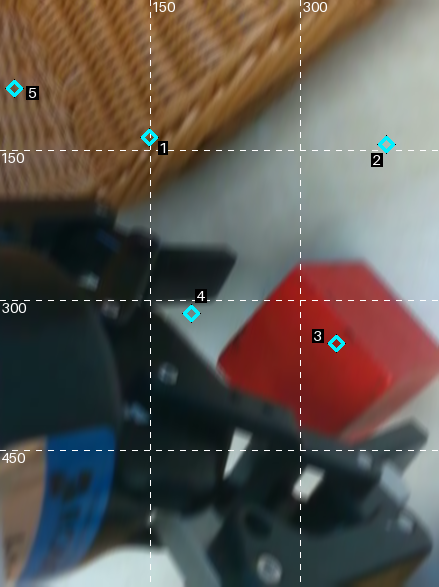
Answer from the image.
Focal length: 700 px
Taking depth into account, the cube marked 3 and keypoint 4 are 11.5 centimeters apart.
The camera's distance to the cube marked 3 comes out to 21.6 centimeters.
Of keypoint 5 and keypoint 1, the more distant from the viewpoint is keypoint 5.
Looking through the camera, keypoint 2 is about 25.9 centimeters away.
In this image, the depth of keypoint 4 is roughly 32.0 centimeters.
